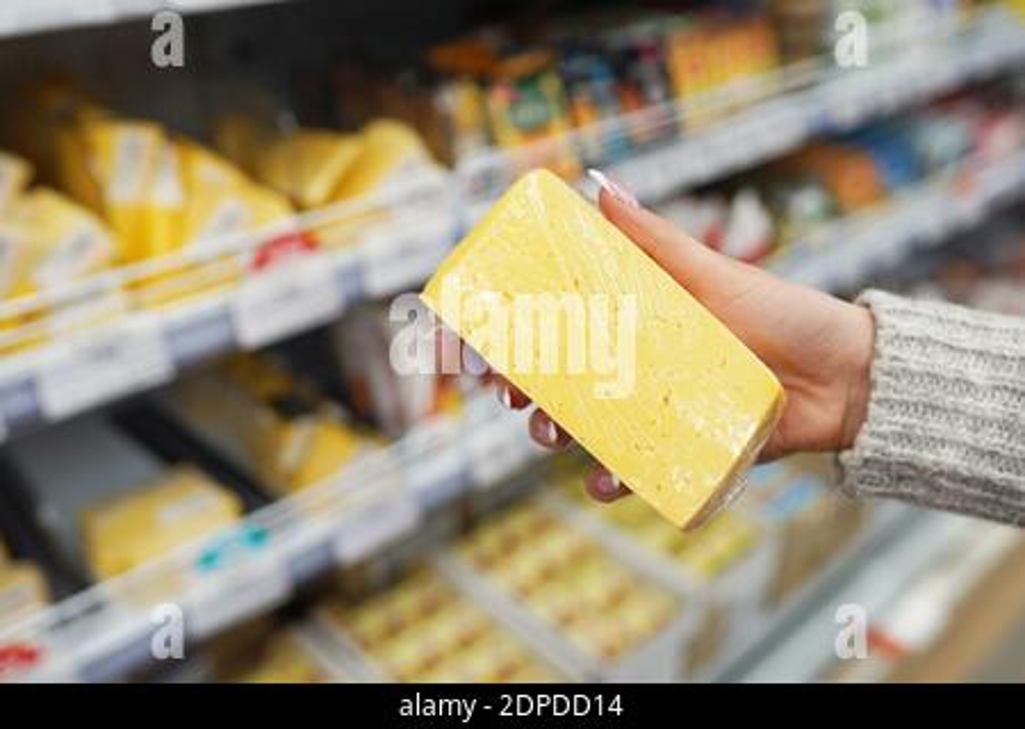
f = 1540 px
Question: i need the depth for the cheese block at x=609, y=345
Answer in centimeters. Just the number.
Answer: 56.1

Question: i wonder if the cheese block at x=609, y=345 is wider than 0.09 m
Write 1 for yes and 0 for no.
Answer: 0

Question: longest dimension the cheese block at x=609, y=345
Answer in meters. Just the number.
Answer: 0.130

